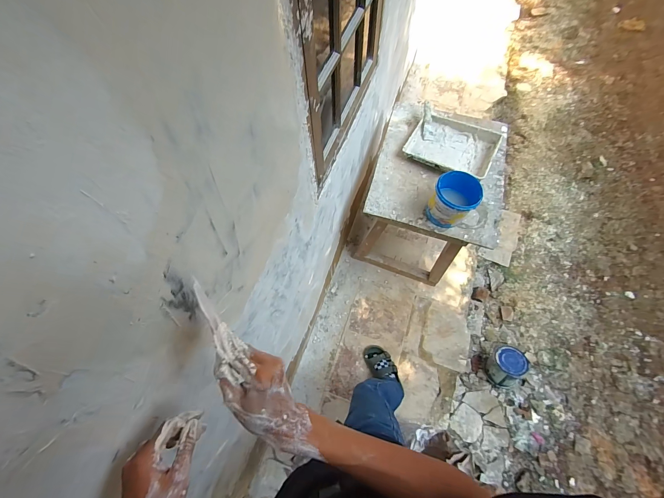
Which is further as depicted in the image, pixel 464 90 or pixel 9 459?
pixel 464 90

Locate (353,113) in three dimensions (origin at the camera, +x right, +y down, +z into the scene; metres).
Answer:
(0.077, -0.482, 1.038)

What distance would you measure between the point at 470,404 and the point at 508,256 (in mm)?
908

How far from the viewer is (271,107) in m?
0.472

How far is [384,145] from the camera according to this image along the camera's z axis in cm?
134.0

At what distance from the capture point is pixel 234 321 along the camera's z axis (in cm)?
58.5

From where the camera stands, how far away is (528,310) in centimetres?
170.8

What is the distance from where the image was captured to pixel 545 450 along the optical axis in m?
1.433

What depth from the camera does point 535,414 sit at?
1496 mm

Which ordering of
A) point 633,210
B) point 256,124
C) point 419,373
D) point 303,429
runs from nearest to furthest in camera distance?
point 303,429, point 256,124, point 419,373, point 633,210

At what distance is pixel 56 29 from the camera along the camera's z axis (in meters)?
0.188

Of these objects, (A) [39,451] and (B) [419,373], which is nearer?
(A) [39,451]

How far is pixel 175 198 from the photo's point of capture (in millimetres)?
333

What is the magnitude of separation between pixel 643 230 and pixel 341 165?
2.238 m

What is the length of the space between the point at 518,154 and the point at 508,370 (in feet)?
5.378

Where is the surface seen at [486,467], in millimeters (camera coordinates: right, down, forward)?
(715, 1014, 1357)

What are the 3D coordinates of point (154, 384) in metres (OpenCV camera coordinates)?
(-0.243, 0.186, 0.400)

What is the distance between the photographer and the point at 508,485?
4.489 feet

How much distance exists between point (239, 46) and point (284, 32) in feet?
0.445

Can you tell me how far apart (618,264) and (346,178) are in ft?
6.301

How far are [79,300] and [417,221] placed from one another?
3.542 ft

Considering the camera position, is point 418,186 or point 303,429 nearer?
point 303,429

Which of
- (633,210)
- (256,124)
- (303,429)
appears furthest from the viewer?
(633,210)
